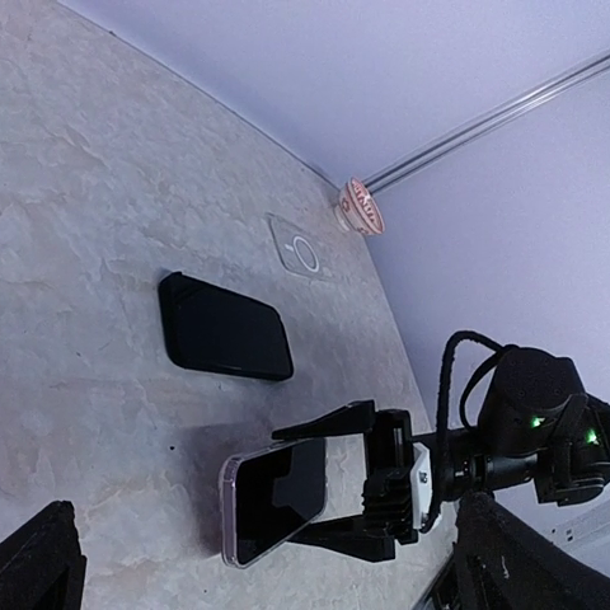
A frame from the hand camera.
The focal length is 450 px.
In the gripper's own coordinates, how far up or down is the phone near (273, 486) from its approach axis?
15.1 centimetres down.
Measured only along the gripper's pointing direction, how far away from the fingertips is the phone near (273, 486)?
14.4 centimetres.
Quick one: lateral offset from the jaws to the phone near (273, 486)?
0.8 centimetres right.
